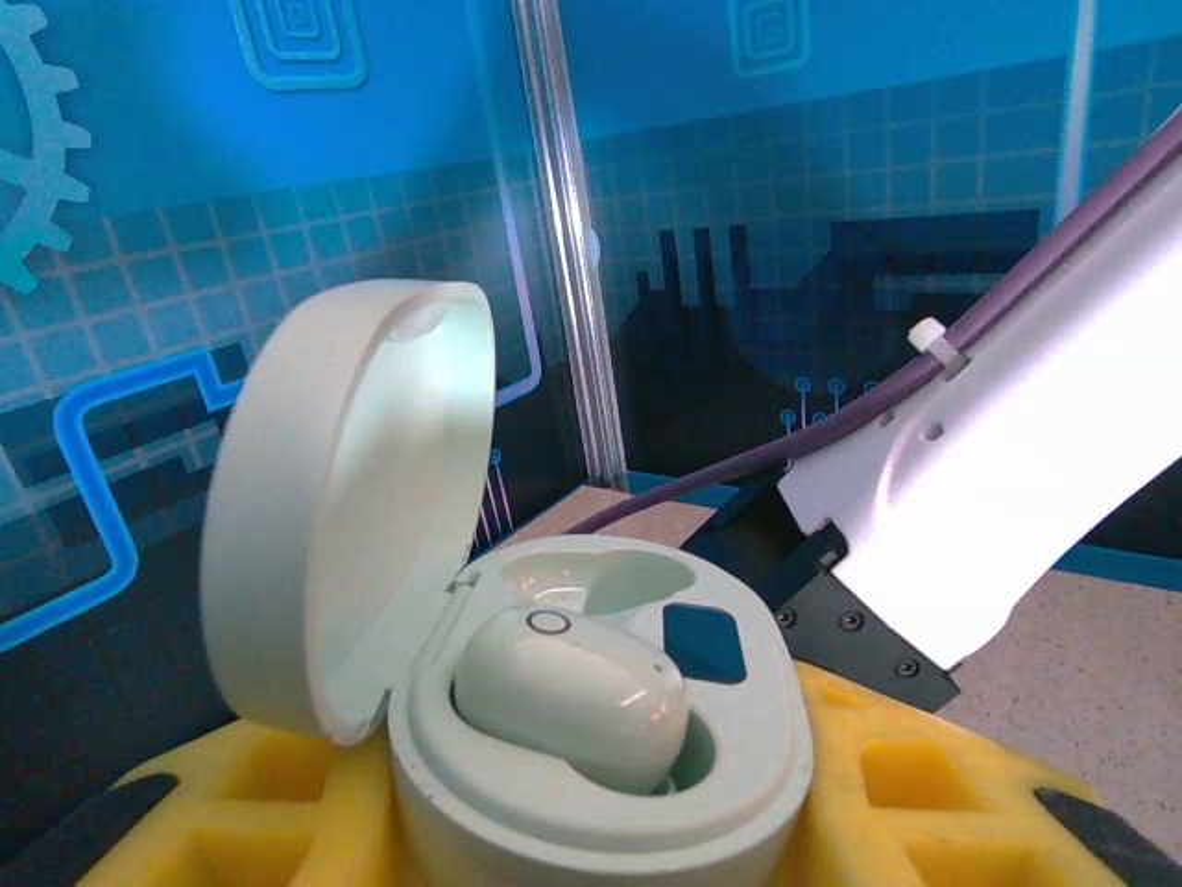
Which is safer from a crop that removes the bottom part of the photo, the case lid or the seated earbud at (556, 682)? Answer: The case lid
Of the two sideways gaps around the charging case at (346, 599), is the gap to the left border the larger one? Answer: No
